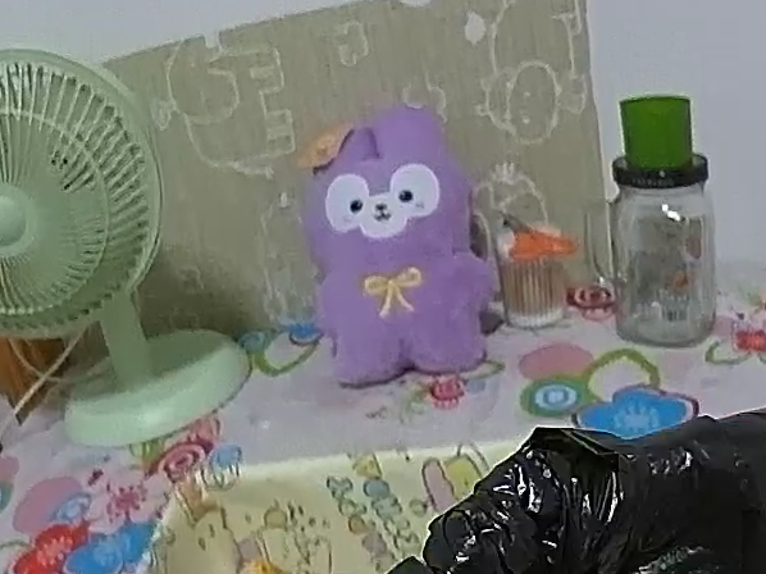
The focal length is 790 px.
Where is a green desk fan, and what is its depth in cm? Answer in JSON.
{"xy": [21, 171], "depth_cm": 43.1}
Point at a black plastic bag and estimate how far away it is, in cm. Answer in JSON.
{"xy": [697, 518], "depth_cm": 11.6}
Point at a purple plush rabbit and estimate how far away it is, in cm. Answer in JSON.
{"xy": [405, 286], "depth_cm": 57.6}
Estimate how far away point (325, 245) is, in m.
0.598
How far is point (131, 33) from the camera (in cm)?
59.0
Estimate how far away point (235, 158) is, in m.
0.654
